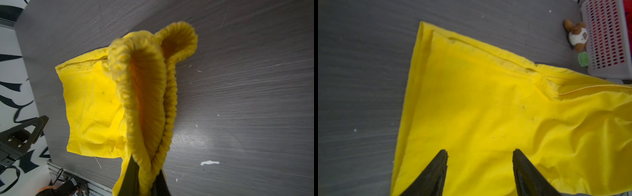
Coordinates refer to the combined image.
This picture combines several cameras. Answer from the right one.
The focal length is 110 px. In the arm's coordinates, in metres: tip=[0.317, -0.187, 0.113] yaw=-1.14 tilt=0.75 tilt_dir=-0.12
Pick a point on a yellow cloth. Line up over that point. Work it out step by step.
Yellow cloth: pixel (479, 101)
Going straight down, the gripper lands at: (452, 137)
Error right in the image ~ 0.045 m
Error up in the image ~ 0.054 m
Image right, in the arm's axes = (cos(yaw), sin(yaw)) = (cos(-1.14), sin(-1.14)) = (0.418, -0.909)
Image up, in the arm's axes = (-sin(yaw), cos(yaw)) = (0.909, 0.418)
Move = error right * image right + error up * image up = 0.045 * (0.418, -0.909) + 0.054 * (0.909, 0.418) = (0.068, -0.018) m
Goal = tip + move = (0.317, -0.187) + (0.068, -0.018) = (0.385, -0.205) m
Distance to move = sqrt(0.068**2 + (-0.018)**2) = 0.070 m
Lined up before moving (within 0.02 m)? 0.070 >= 0.02, so no
